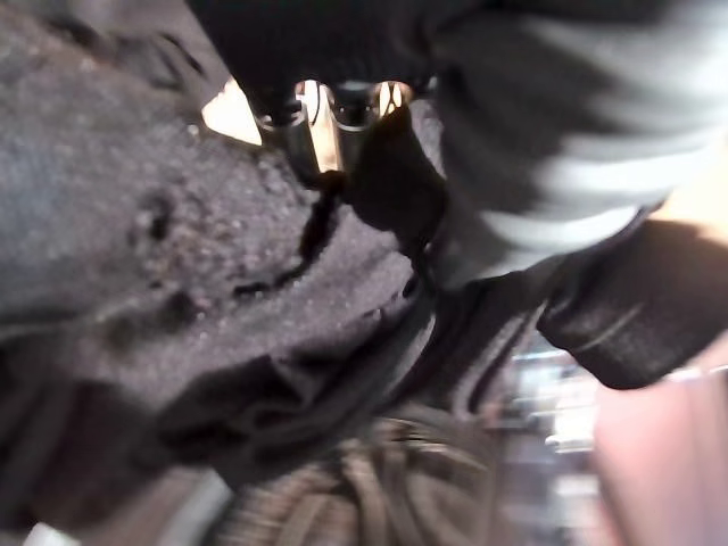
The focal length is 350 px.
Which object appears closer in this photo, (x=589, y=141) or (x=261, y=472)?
(x=589, y=141)

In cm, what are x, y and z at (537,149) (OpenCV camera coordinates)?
(3.5, -3.1, 7.6)

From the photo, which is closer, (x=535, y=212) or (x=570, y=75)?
(x=570, y=75)

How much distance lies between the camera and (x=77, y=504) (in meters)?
0.104

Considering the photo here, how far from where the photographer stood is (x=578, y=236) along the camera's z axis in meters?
0.093

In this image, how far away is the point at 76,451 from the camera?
0.341 feet

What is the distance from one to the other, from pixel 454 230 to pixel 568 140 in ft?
0.127

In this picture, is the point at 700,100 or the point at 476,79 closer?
the point at 700,100

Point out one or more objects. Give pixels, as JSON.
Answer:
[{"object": "dark cloth", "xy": [171, 286]}]

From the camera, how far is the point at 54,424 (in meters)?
0.100

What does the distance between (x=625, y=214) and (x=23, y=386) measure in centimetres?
16.0

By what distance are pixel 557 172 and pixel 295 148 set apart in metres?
0.079

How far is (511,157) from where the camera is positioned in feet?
0.264

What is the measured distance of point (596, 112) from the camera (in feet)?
0.206

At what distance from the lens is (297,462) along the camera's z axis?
0.444 feet

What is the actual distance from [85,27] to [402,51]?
0.096m

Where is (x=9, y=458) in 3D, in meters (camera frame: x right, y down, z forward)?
(-0.107, 0.049, 0.102)

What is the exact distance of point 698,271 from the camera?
0.234ft
